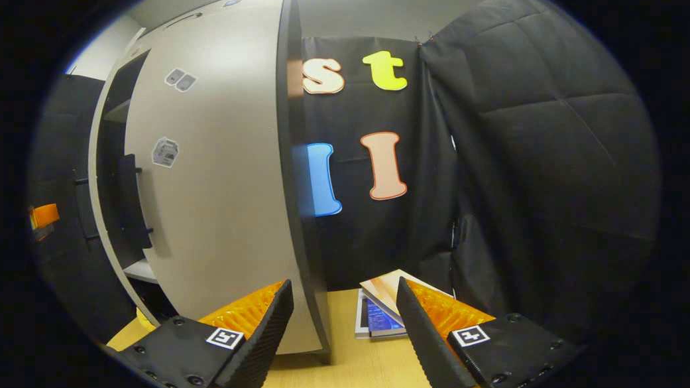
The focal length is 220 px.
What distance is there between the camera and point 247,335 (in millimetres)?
70

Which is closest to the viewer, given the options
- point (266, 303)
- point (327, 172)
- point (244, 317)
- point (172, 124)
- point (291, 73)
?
point (244, 317)

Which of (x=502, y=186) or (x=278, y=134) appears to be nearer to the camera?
(x=278, y=134)

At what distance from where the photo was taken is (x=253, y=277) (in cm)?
24.7

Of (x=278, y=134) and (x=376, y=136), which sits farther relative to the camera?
(x=376, y=136)

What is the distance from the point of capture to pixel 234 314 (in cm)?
8.8

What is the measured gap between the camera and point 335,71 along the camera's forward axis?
0.77 meters

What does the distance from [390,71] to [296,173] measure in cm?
85.6

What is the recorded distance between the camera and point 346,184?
0.77 meters

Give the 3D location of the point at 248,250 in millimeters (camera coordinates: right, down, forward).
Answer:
(-125, 82, 243)

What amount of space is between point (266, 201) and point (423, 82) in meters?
0.98

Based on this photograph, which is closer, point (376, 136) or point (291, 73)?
point (291, 73)

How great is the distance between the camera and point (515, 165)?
0.48m

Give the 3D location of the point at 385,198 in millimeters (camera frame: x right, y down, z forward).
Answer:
(158, 21, 812)

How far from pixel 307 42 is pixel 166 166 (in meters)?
0.98

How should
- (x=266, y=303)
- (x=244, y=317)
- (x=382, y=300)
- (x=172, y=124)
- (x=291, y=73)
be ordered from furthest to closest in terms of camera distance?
(x=382, y=300)
(x=291, y=73)
(x=172, y=124)
(x=266, y=303)
(x=244, y=317)

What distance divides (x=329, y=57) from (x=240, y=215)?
0.91 metres

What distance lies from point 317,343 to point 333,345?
0.640ft

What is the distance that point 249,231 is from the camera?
24.2 centimetres

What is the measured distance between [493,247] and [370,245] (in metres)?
0.49

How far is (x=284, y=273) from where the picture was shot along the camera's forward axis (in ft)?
0.86

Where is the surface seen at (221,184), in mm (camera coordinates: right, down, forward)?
(-149, -13, 223)

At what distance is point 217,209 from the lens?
0.22 m
